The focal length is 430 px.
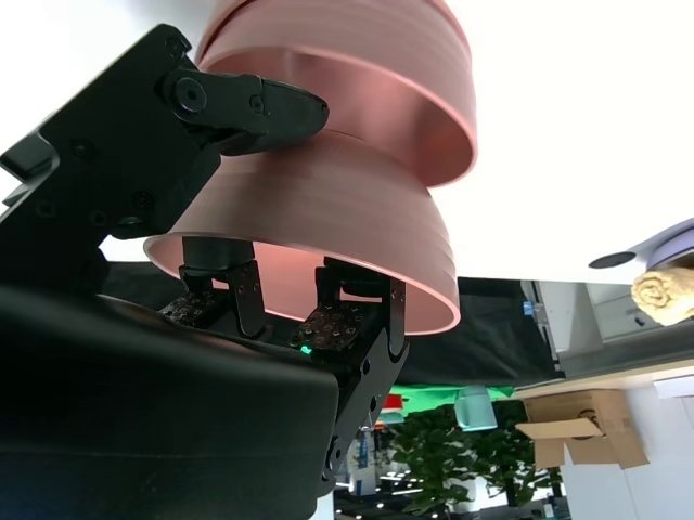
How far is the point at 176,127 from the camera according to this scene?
8.2 centimetres

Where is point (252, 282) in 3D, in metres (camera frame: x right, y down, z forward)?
(-0.031, 0.006, 0.135)

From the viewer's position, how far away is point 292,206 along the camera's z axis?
0.378 feet

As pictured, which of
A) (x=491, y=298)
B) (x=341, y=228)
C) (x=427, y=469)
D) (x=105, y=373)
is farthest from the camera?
(x=427, y=469)

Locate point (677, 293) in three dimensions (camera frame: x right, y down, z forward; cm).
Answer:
(35.9, 3.3, 46.4)

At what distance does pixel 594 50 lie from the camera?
0.267 meters

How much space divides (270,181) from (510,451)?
4061 mm

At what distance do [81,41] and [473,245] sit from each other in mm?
423

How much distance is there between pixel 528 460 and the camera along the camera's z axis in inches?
137.18

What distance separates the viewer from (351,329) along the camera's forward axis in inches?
4.78

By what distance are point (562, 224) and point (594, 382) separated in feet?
5.426

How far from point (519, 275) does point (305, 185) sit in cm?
54.8

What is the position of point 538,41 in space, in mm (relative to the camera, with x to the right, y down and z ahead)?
(114, -134, 257)

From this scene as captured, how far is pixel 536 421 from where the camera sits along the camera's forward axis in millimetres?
2122

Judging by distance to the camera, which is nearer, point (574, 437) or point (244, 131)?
point (244, 131)

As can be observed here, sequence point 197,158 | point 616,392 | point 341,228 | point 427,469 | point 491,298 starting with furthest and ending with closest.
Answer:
point 427,469
point 616,392
point 491,298
point 341,228
point 197,158

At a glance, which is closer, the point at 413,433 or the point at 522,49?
the point at 522,49

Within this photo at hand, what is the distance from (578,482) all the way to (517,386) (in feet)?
5.014

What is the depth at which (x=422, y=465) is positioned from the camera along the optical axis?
4.002 meters

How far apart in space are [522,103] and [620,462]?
2.056 meters

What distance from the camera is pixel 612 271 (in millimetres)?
591

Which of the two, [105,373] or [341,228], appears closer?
[105,373]

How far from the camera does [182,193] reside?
85 mm
